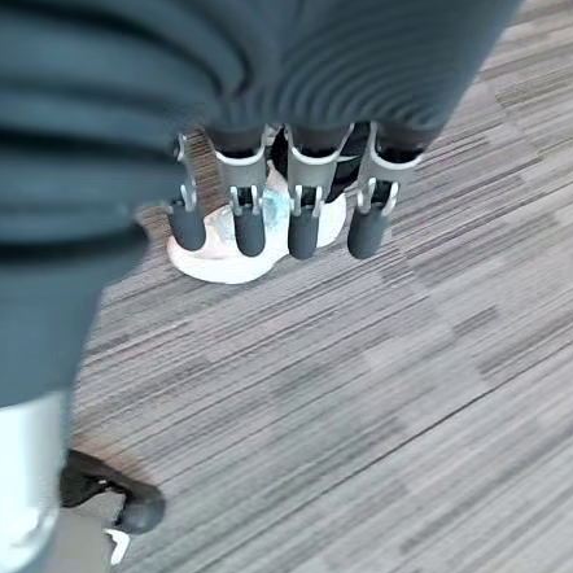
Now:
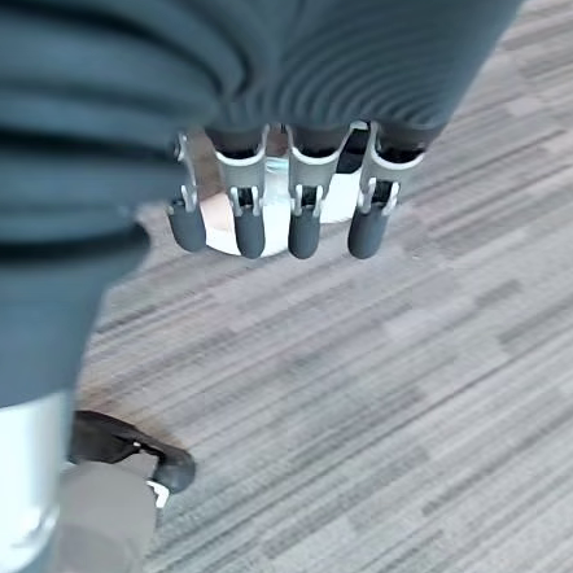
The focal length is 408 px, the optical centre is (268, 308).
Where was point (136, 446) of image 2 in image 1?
[102, 484]
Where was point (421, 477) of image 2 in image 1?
[400, 513]
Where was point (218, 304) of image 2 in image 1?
[194, 332]
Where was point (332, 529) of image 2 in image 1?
[306, 569]
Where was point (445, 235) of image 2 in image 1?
[424, 262]
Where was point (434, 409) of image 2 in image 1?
[413, 440]
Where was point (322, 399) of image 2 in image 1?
[298, 432]
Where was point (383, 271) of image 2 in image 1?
[361, 299]
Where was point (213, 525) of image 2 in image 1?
[182, 566]
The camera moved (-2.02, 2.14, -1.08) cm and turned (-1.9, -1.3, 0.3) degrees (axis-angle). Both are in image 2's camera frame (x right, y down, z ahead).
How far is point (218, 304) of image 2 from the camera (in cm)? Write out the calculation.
Match in image 1: (194, 332)
Lens distortion: small
Without the rotation = (194, 332) rotated by (1.9, 1.3, -0.3) degrees = (204, 319)
Shift in y = 319 − 304 = 15 px
Pixels from centre = 319 − 308 = 11 px
Depth = (focal length × move down − pixels from centre × move ahead) / shift = (408 × 2.14 − 11 × (-1.08)) / 15 = (873.12 − (-11.88)) / 15 = 885 / 15 = 59.0 cm
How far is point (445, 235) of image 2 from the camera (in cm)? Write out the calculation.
Match in image 1: (424, 262)
Lens distortion: small
Without the rotation = (424, 262) rotated by (1.9, 1.3, -0.3) degrees = (435, 247)
Shift in y = 247 − 235 = 12 px
Pixels from centre = 247 − 308 = -61 px
Depth = (focal length × move down − pixels from centre × move ahead) / shift = (408 × 2.14 − (-61) × (-1.08)) / 12 = (873.12 − 65.88) / 12 = 807.24 / 12 = 67.3 cm
